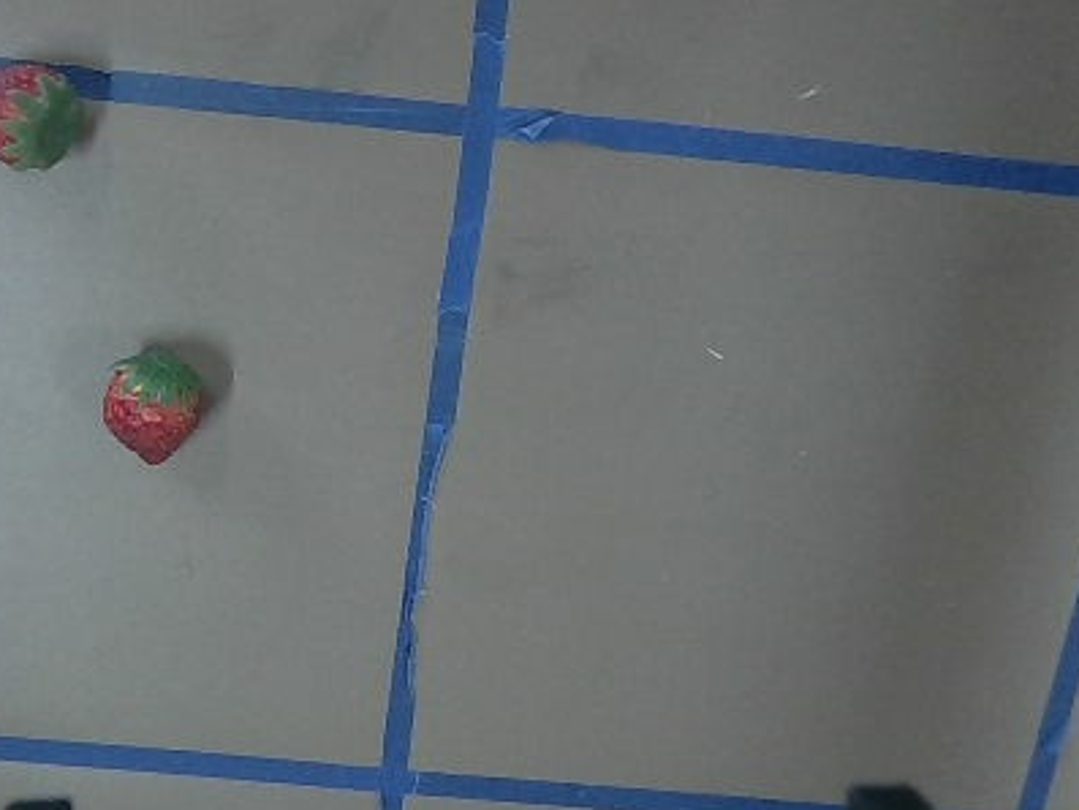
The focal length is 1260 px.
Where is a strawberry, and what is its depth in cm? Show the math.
Location: (156, 390)
Edges: (121, 442), (181, 361)
Size in pixels = √((181 - 121)² + (442 - 361)²) = 101 px
Real size ≈ 3.1 cm
Distance = focal length · real size / size in pixels = 1260 · 3.1 / 101 = 38.7 cm
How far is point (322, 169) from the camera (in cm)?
39.9
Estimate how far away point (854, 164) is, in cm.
40.0
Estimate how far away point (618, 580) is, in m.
0.44
